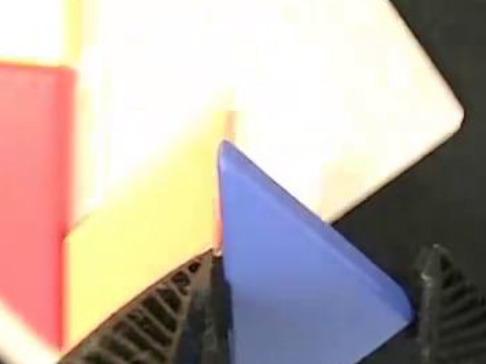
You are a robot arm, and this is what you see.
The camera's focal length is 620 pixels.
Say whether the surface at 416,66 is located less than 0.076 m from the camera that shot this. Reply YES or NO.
NO
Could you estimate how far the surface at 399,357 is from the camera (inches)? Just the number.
6.7
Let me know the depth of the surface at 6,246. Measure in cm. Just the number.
15.1
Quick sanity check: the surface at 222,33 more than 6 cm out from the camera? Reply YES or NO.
YES
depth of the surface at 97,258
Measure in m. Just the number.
0.151
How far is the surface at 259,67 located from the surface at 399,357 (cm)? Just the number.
8.9
